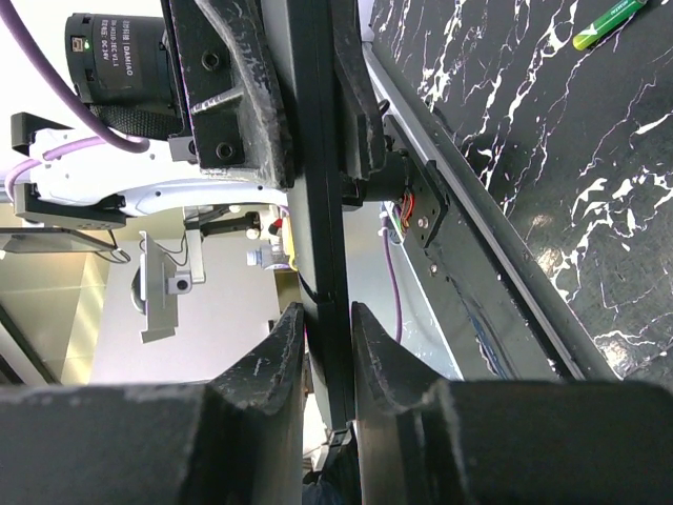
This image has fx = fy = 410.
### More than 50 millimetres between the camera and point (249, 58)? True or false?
true

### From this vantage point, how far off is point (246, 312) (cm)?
~255.3 centimetres

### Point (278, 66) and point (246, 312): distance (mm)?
~2555 millimetres

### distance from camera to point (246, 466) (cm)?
~4.6 centimetres

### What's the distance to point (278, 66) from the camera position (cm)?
~9.3 centimetres

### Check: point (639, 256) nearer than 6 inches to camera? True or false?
false

